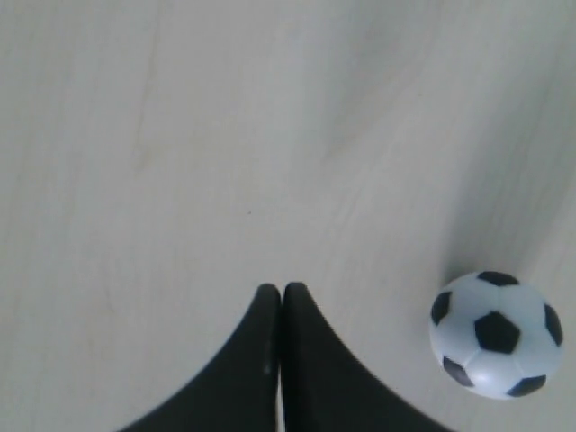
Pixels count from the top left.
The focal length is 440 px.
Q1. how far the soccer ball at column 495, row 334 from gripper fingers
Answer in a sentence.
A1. The soccer ball at column 495, row 334 is 56 millimetres away.

